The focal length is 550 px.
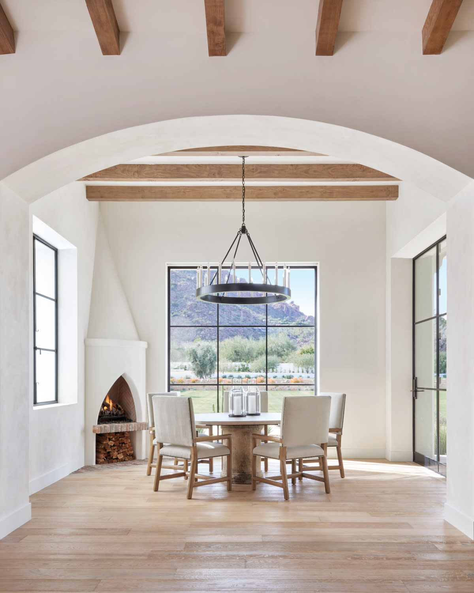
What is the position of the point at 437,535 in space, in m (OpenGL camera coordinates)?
(1.39, -1.66, -3.84)

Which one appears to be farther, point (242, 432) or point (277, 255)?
point (277, 255)

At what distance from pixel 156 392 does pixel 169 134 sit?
4014mm

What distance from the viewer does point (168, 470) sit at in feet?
20.8

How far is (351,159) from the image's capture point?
4.38 meters

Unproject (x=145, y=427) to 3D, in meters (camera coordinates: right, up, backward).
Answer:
(-1.15, -1.66, -7.02)

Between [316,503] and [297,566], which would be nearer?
[297,566]

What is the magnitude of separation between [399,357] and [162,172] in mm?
3791

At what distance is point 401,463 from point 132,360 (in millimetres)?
3596

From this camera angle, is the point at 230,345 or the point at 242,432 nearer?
the point at 242,432

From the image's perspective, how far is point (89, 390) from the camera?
6.75 m

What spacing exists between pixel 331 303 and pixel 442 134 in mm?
3904

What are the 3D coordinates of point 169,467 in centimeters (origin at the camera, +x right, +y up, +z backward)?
(-68, -170, -553)

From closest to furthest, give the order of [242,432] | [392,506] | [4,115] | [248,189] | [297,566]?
[297,566], [4,115], [392,506], [242,432], [248,189]

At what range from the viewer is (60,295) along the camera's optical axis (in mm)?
6496

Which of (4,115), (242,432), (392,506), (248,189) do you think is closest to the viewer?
(4,115)

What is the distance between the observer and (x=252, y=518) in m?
4.29

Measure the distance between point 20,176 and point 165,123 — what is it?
3.56 feet

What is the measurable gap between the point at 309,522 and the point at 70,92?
3.56m

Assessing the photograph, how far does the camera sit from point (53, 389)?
629cm

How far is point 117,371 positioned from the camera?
6.89m

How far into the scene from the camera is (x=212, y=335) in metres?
7.80

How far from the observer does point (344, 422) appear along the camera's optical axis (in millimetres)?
7363
